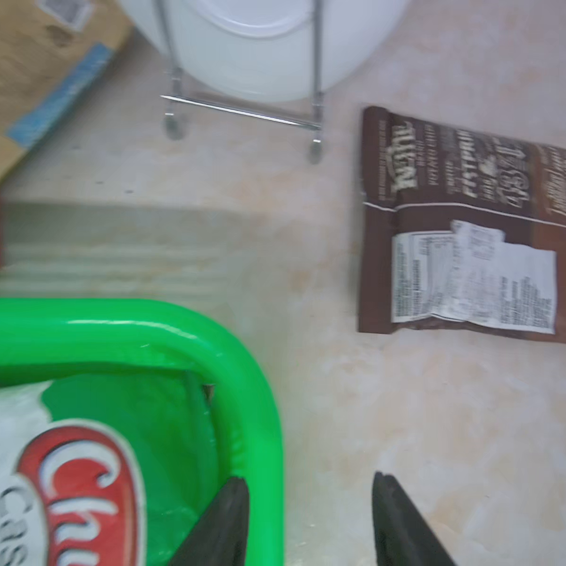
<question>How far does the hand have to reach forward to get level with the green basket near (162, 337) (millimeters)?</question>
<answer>60 millimeters</answer>
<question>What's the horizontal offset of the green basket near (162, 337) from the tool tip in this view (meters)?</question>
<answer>0.069 meters left</answer>
